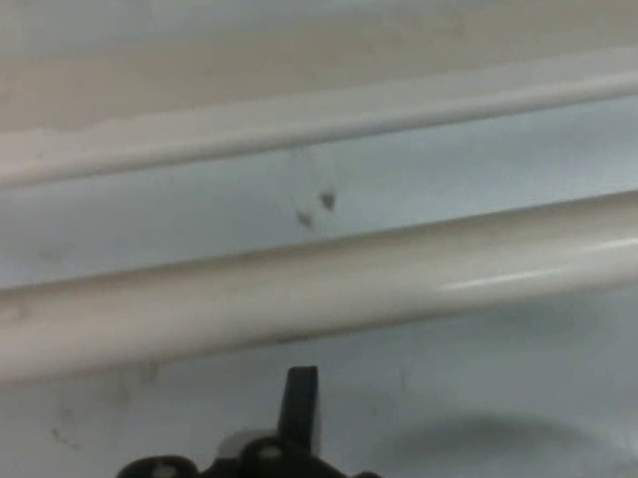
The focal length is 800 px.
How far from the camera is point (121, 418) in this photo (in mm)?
310

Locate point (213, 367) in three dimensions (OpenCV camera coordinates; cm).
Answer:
(-4.1, 5.0, 31.3)

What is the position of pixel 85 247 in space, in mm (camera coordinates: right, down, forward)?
(-92, 3, 326)

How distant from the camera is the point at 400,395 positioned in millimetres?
308

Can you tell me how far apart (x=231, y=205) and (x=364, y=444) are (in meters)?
0.109

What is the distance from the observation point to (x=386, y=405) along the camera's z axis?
307 millimetres

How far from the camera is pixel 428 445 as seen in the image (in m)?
0.302

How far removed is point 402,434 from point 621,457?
0.270ft

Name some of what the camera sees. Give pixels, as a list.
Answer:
- handle bar (362, 280)

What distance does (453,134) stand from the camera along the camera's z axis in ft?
1.096

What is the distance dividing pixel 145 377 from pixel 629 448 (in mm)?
185

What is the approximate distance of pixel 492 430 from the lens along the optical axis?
303 mm

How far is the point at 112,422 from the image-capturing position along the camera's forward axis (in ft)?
1.015

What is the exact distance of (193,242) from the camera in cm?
32.5

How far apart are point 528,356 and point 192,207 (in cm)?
14.6
